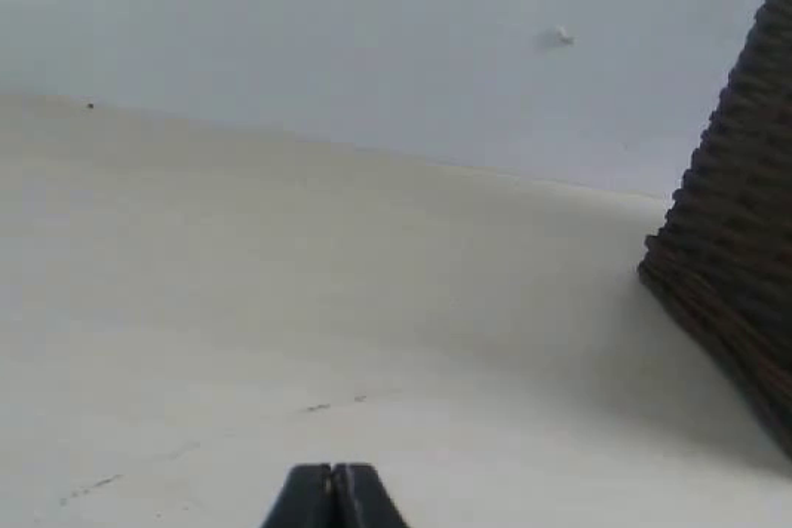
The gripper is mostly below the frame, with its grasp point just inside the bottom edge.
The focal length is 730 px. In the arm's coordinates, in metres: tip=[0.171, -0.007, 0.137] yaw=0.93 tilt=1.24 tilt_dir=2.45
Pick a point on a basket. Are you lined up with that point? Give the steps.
Basket: pixel (746, 252)
Going straight down, the gripper lands: below the picture
Gap right in the picture ~ 0.277 m
Gap up in the picture ~ 0.308 m
Picture right, in the arm's axes = (cos(yaw), sin(yaw)) = (cos(0.93), sin(0.93)) = (0.598, 0.802)
Picture up, in the arm's axes = (-sin(yaw), cos(yaw)) = (-0.802, 0.598)
Move = gap right * picture right + gap up * picture up = 0.277 * (0.598, 0.802) + 0.308 * (-0.802, 0.598) = (-0.081, 0.406) m
Target = tip + move = (0.171, -0.007) + (-0.081, 0.406) = (0.090, 0.399) m
Length of the move = sqrt((-0.081)**2 + 0.406**2) = 0.414 m
Lined up (within 0.02 m)? 0.414 >= 0.02, so no
